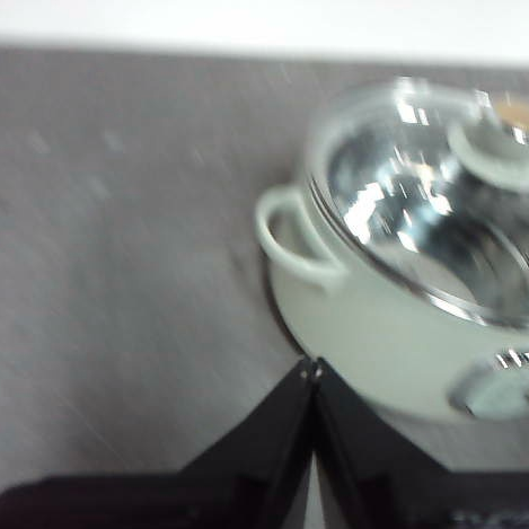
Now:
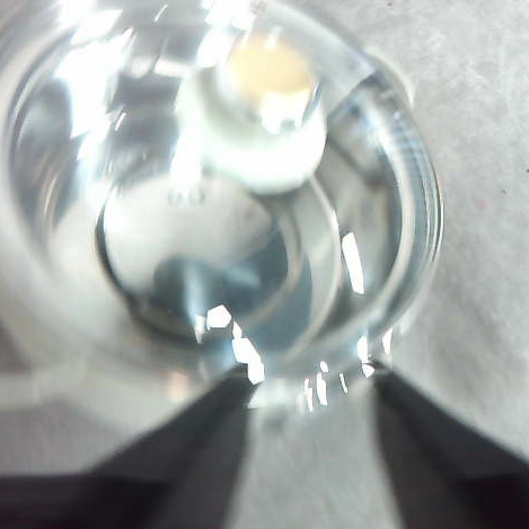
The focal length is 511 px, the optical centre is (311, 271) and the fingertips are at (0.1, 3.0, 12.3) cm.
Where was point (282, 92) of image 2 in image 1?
[526, 124]
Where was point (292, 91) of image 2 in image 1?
out of view
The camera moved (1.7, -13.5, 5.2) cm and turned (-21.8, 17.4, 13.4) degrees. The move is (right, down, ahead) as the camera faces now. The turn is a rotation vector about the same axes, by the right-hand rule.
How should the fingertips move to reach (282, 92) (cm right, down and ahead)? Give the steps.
In image 1: (526, 124)
Lens distortion: small
Without the rotation = (526, 124) rotated by (21.8, -17.4, -13.4) degrees = (317, -141)
Parallax in y = -141 - 92 = -233 px
Pixels from centre = -141 - 271 = -412 px
Depth = (focal length × move down - pixels from centre × move ahead) / parallax = (511 × (-13.5) - (-412) × 5.2) / (-233) = (-6898.5 - (-2142.4)) / (-233) = -4756.1 / (-233) = 20.4 cm
Right of the camera = (x - centre x) × depth / focal length = (282 - 311) × 20.4 / 511 = -1.2 cm
Down from the camera = (y - centre y) × depth / focal length = (92 - 271) × 20.4 / 511 = -7.1 cm
From the fingertips = (right, down, depth) - fingertips = (-1.2, -7.1, 20.4) - (0.1, 3.0, 12.3) = (-1.3, -10.1, 8.1) cm
Between the fingers? no
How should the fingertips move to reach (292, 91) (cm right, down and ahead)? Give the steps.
In image 1: out of view, so can't triangulate
Depth ≈ 21.4 cm
Right of the camera = (x - centre x) × depth / focal length = (292 - 311) × 21.4 / 511 = -0.8 cm
Down from the camera = (y - centre y) × depth / focal length = (91 - 271) × 21.4 / 511 = -7.5 cm
From the fingertips = (right, down, depth) - fingertips = (-0.8, -7.5, 21.4) - (0.1, 3.0, 12.3) = (-0.9, -10.5, 9.1) cm
Between the fingers? no
